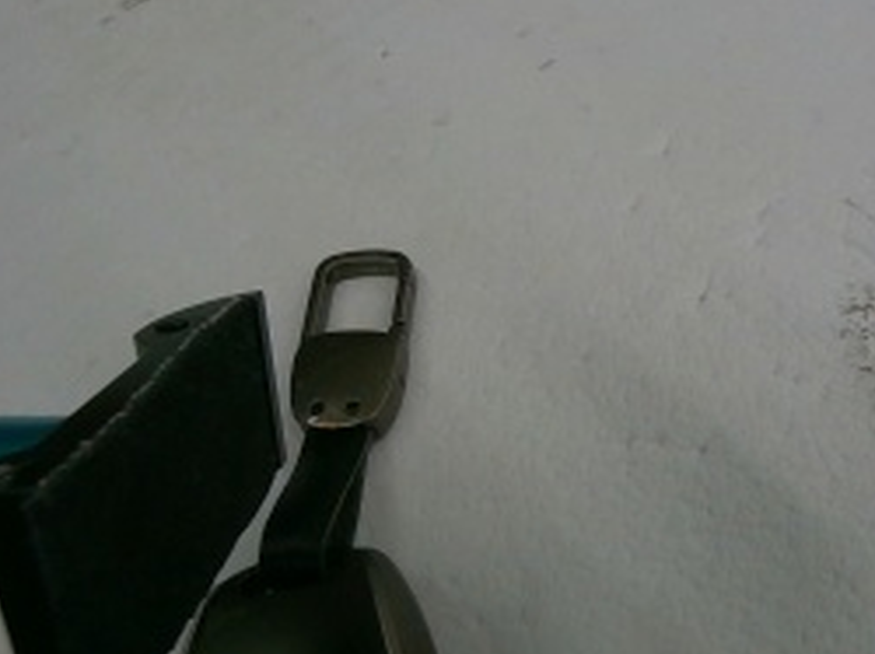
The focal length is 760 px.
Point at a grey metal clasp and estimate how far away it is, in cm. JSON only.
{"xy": [348, 386], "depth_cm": 14.1}
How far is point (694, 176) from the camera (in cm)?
17.8
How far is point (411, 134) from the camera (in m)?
0.188
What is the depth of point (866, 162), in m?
0.178
